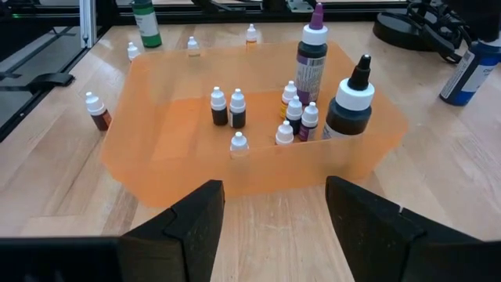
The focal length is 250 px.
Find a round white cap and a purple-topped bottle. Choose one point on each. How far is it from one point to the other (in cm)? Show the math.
Round white cap: pixel (354, 100), depth ~ 19.2 cm
Purple-topped bottle: pixel (311, 47), depth ~ 27.9 cm
Gap in the image plane ~ 7.4 cm
Depth gap = 27.9 - 19.2 = 8.7 cm
Total distance = sqrt(gap in the image plane**2 + depth gap**2) = sqrt(7.4**2 + 8.7**2) = 11.4 cm
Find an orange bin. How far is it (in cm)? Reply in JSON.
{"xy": [166, 148], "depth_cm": 28.3}
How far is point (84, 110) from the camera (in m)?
0.33
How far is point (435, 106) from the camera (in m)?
0.34
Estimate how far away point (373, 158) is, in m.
0.23
